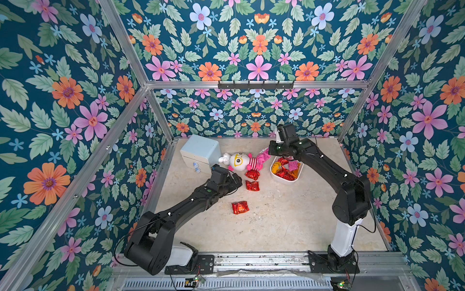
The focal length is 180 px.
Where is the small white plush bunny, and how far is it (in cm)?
(225, 158), 105.6 cm
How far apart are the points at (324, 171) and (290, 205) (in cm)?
41.9
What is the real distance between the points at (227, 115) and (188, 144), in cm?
31.4
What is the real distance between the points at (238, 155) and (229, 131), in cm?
26.1
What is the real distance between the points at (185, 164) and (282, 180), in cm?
57.3
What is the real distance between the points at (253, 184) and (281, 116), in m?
0.475
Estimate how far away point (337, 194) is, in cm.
51.1
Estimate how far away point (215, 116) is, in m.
1.125
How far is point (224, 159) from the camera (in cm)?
105.7
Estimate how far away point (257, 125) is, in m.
1.188
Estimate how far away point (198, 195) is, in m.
0.611
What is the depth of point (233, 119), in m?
1.154
